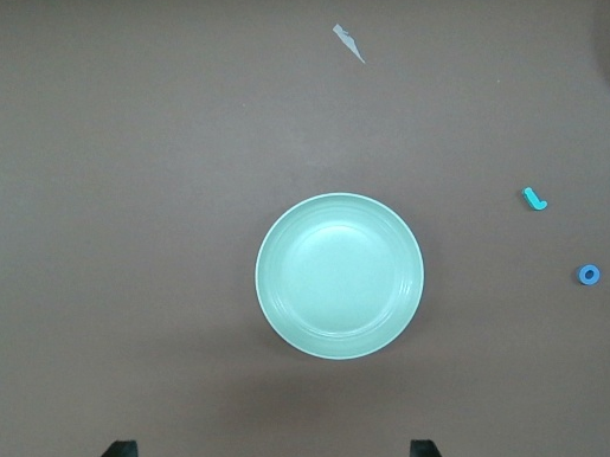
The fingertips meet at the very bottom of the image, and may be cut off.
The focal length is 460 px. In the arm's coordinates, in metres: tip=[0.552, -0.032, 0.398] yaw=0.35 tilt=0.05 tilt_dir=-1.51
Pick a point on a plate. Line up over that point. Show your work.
Plate: at (339, 262)
Spot straight below the gripper: (301, 281)
Gap right in the picture ~ 0.047 m
Gap up in the picture ~ 0.022 m
Picture right, in the arm's axes = (cos(yaw), sin(yaw)) = (cos(0.35), sin(0.35)) = (0.939, 0.343)
Picture up, in the arm's axes = (-sin(yaw), cos(yaw)) = (-0.343, 0.939)
Move = gap right * picture right + gap up * picture up = 0.047 * (0.939, 0.343) + 0.022 * (-0.343, 0.939) = (0.037, 0.037) m
New position = tip + move = (0.552, -0.032) + (0.037, 0.037) = (0.589, 0.005) m
Distance to move = sqrt(0.037**2 + 0.037**2) = 0.052 m
Lined up already (within 0.02 m)? 0.052 >= 0.02, so no
